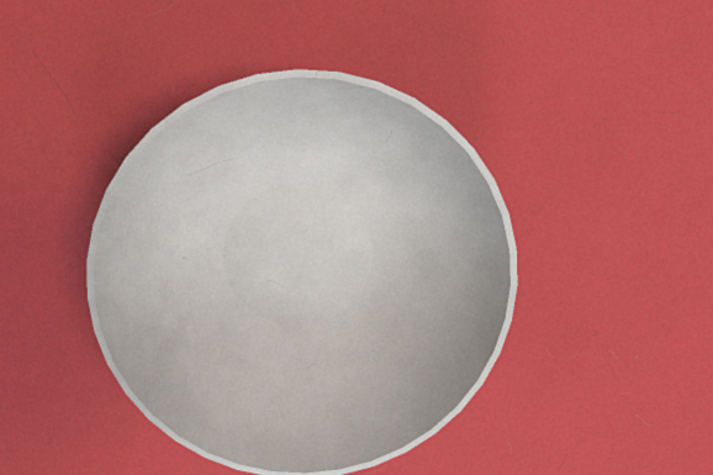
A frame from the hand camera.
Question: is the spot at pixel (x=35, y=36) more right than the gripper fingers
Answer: no

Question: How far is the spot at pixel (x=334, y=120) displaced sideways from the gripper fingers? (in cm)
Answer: 2.5 cm to the right

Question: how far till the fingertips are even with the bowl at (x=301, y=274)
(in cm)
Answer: about 18.9 cm

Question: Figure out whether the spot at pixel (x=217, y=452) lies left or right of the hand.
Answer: left

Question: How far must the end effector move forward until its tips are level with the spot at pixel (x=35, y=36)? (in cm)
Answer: about 19.6 cm

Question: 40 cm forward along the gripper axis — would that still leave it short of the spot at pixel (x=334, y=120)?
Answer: no

